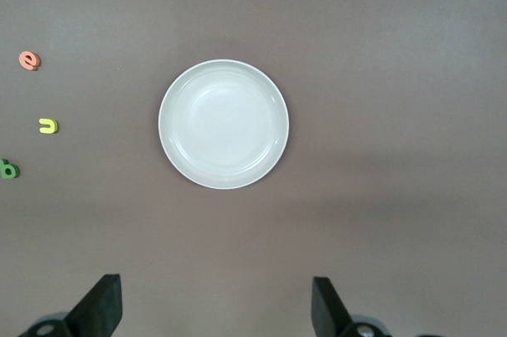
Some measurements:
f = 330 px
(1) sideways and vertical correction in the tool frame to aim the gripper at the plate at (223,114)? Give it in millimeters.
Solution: left 13mm, up 100mm
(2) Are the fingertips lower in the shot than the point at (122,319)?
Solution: no
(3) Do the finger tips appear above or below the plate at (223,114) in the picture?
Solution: below
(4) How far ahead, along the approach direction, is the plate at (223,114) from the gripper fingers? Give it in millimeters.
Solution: approx. 356mm
